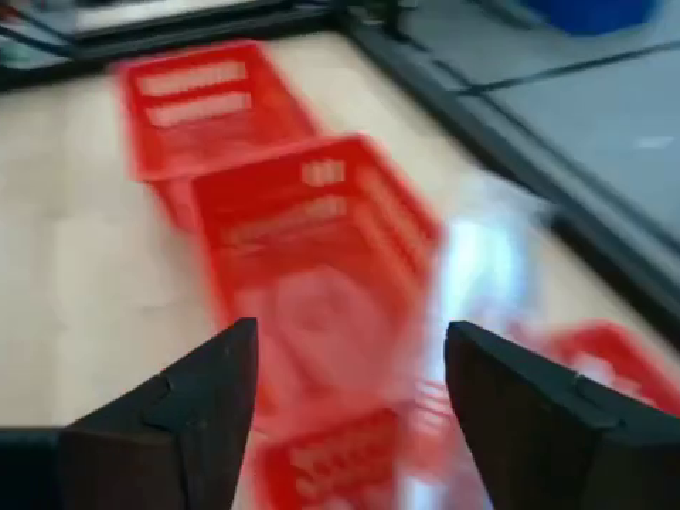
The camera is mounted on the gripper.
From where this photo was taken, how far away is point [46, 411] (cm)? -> about 20.7 cm
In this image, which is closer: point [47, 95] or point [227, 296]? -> point [227, 296]
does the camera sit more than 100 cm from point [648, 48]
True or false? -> true
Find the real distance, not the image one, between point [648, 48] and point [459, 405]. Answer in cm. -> about 298.4 cm
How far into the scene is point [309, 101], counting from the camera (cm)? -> about 40.4 cm
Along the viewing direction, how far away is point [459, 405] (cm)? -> about 9.7 cm
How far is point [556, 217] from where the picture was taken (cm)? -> about 29.2 cm
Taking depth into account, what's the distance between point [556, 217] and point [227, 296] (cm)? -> about 20.5 cm
